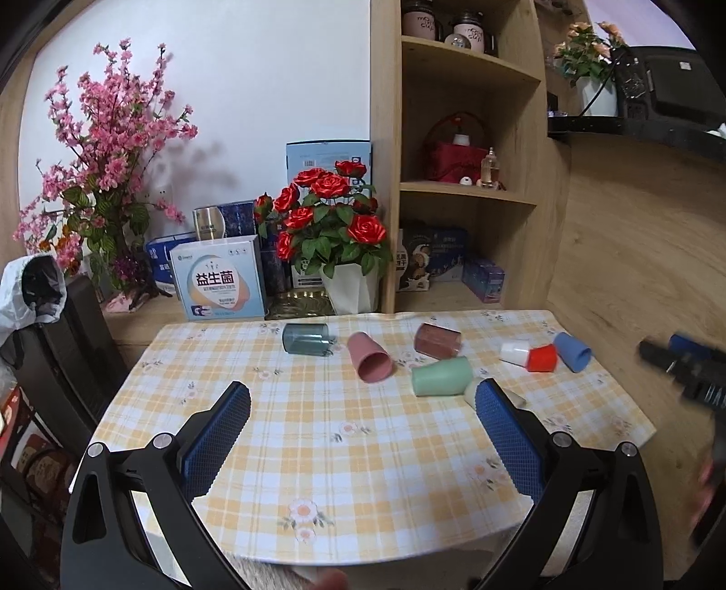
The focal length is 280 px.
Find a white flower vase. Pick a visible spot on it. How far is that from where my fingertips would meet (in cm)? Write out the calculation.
Where the fingertips would meet: at (360, 374), depth ≈ 13.1 cm
White flower vase: at (351, 292), depth ≈ 68.3 cm
Ahead = object depth - fingertip depth = 68.3 - 13.1 = 55.2 cm
Right of the fingertips ≈ -2.2 cm
Down from the fingertips ≈ -5.8 cm
Straight-line distance = sqrt(ahead^2 + right^2 + down^2) = sqrt(55.2^2 + (-2.2)^2 + (-5.8)^2) = 55.5 cm
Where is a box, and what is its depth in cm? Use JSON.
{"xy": [218, 275], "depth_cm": 69.6}
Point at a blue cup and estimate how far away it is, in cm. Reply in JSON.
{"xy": [576, 355], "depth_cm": 48.1}
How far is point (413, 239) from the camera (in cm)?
83.8
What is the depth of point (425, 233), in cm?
83.7
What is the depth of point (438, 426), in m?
0.416
